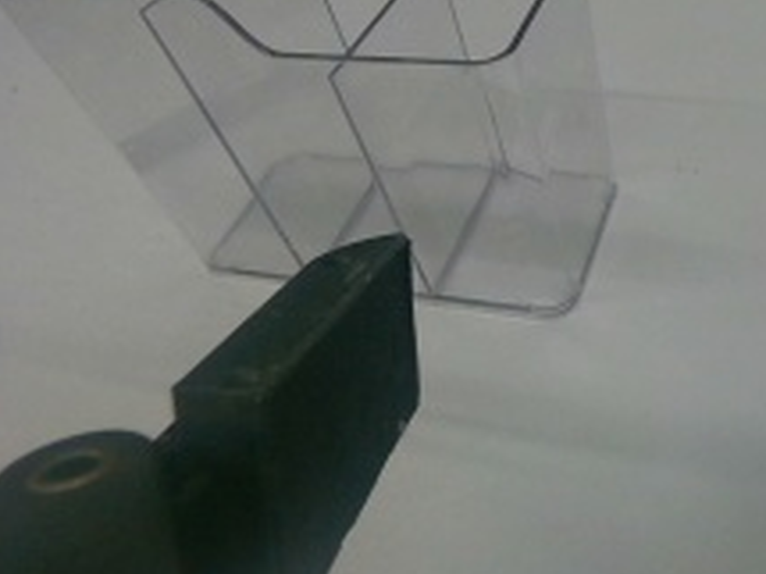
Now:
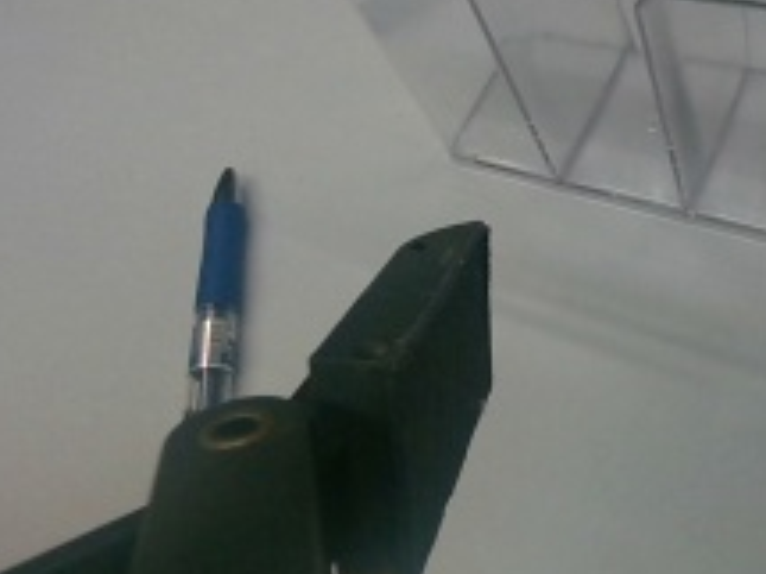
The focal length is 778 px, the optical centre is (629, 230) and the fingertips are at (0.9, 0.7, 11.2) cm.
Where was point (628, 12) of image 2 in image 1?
[326, 83]
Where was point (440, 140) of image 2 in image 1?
[197, 256]
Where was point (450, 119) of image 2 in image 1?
[208, 236]
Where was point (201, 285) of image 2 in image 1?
out of view
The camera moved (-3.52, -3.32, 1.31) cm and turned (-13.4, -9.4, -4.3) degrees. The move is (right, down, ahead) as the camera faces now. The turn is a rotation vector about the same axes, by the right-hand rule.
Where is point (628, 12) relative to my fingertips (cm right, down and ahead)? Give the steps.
In image 1: (326, 83)
Lens distortion: small
Corrected for the turn = (326, 83) rotated by (13.4, 9.4, 4.3) degrees = (467, -124)
Disparity in x = 467 - 628 = -161 px
Pixels from centre = 467 - 629 = -162 px
Depth = (focal length × move right - pixels from centre × move ahead) / disparity = (778 × (-3.52) - (-162) × 1.31) / (-161) = (-2738.56 - (-212.22)) / (-161) = -2526.34 / (-161) = 15.7 cm
Right of the camera = (x - centre x) × depth / focal length = (628 - 629) × 15.7 / 778 = 0.0 cm
Down from the camera = (y - centre y) × depth / focal length = (12 - 230) × 15.7 / 778 = -4.4 cm
From the fingertips = (right, down, depth) - fingertips = (0.0, -4.4, 15.7) - (0.9, 0.7, 11.2) = (-0.9, -5.1, 4.5) cm
If I closed now, would that point be between the fingertips? no
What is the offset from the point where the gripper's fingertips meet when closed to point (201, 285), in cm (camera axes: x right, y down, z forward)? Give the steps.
In image 1: out of view, so can't triangulate
Depth ≈ 23.3 cm
Right of the camera = (x - centre x) × depth / focal length = (201 - 629) × 23.3 / 778 = -12.8 cm
Down from the camera = (y - centre y) × depth / focal length = (285 - 230) × 23.3 / 778 = 1.6 cm
From the fingertips = (right, down, depth) - fingertips = (-12.8, 1.6, 23.3) - (0.9, 0.7, 11.2) = (-13.7, 0.9, 12.1) cm
If I closed now, would that point be between the fingertips? no
